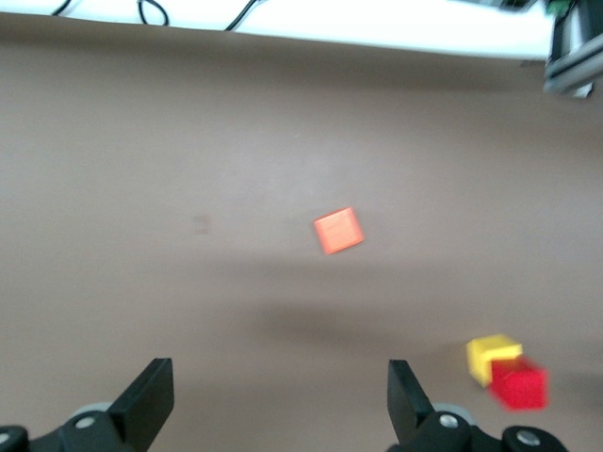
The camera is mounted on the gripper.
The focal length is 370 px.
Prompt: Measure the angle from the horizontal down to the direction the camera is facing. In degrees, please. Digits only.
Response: 88

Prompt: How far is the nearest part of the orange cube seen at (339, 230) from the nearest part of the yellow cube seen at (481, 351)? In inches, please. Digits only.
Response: 9.0

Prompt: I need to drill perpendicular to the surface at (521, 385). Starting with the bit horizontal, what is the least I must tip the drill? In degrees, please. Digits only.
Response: 82

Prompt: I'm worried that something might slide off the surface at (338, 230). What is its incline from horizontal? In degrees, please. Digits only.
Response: 2

